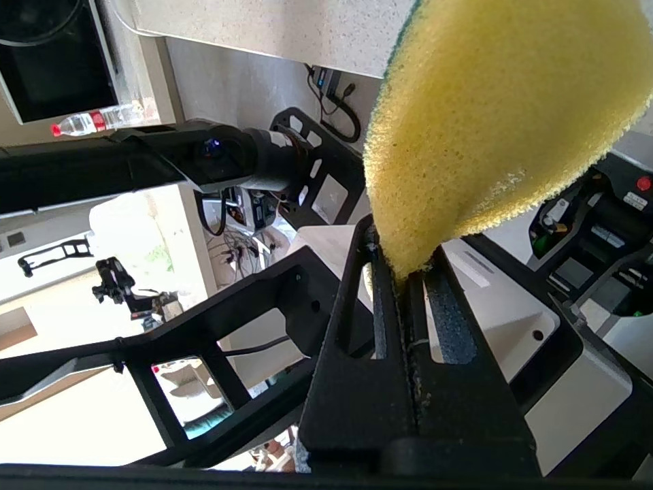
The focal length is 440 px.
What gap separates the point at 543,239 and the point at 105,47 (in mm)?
1291

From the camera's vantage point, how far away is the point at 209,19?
2.427ft

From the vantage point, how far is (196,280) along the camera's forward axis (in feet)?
5.016

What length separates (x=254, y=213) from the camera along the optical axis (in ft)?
8.373

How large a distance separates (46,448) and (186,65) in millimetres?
2882

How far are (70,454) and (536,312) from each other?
3766mm

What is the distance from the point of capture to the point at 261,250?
3133mm

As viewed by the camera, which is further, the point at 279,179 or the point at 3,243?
the point at 3,243

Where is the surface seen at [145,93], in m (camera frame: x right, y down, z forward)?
(-0.486, -0.407, 1.200)

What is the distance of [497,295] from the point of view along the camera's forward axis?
41.0 centimetres

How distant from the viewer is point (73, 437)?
10.813 ft

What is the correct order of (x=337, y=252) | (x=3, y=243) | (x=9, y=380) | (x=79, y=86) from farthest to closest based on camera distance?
(x=3, y=243), (x=79, y=86), (x=337, y=252), (x=9, y=380)

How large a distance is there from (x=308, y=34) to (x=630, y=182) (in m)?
0.737

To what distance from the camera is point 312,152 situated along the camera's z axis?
0.646 metres

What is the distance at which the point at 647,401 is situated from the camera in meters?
0.362

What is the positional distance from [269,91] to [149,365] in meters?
2.231

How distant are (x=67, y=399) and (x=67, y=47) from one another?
303.6 cm

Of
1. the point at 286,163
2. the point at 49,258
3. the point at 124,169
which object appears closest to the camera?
the point at 124,169

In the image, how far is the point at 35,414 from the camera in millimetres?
3263

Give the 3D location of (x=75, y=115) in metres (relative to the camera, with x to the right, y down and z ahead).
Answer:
(-0.742, -0.383, 1.328)

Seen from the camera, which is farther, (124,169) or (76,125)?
(76,125)

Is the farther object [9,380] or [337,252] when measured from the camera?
[337,252]

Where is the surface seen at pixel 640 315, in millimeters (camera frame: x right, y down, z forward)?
(707, 159, 937)
